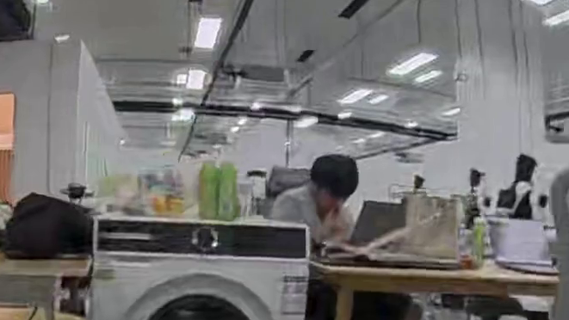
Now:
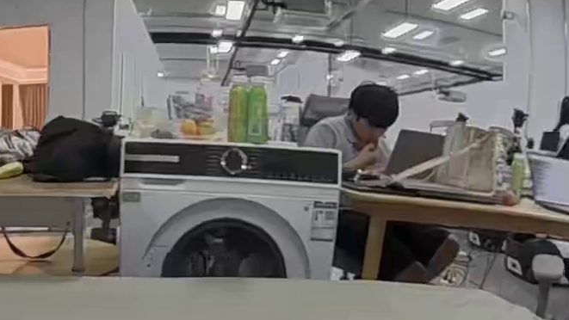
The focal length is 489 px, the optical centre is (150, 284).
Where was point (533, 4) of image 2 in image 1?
[486, 64]
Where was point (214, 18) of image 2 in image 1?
[175, 87]
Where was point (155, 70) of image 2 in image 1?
[117, 138]
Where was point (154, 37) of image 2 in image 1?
[117, 105]
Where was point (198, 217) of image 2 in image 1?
[170, 293]
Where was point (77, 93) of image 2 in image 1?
[42, 161]
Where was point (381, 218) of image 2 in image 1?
[349, 289]
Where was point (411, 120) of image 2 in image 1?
[371, 188]
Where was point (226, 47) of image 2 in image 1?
[187, 115]
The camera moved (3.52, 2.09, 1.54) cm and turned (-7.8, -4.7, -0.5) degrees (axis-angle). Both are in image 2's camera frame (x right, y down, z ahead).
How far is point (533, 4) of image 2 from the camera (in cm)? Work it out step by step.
Match in image 1: (486, 64)
Lens distortion: too large to triangulate
Depth by eye ~ 418.2 cm
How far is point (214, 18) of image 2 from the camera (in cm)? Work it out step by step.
Match in image 1: (175, 87)
Lens distortion: too large to triangulate
Depth by eye ~ 701.0 cm
